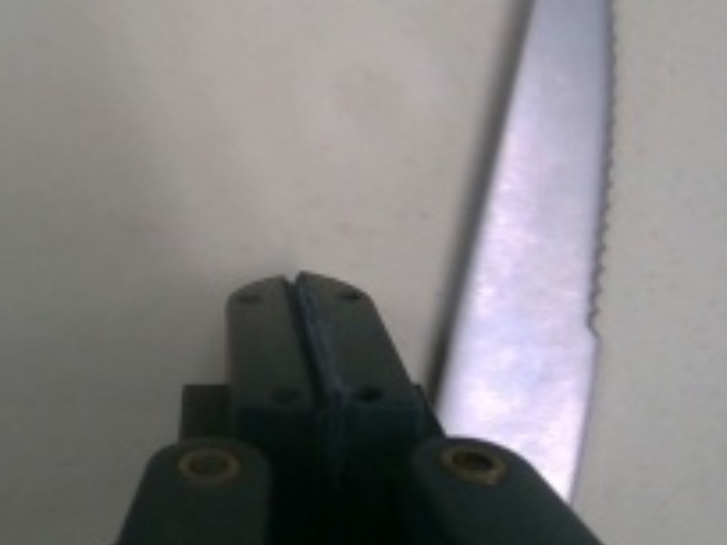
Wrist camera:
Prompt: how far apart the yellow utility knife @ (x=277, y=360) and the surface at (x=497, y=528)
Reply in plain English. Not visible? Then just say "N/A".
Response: N/A

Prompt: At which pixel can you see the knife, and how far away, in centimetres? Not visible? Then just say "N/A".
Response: (x=536, y=279), 11.9 centimetres

